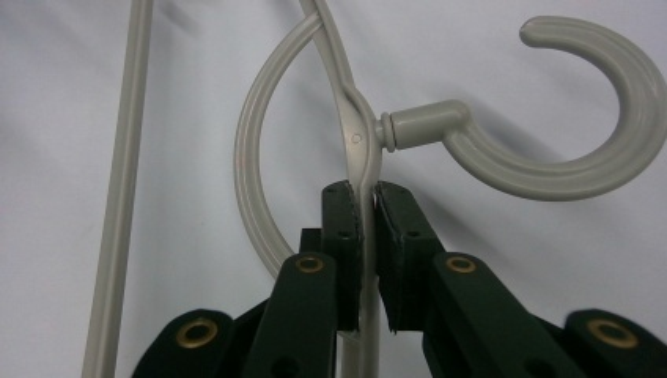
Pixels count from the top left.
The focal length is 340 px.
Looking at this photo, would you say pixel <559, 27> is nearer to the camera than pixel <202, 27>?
Yes.
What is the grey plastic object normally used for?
It is normally used for hanging up clothes.
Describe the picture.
A black gripper holds a grey plastic clothes hanger, turned on its side, against a plain whitish background.
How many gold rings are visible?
Four gold rings.
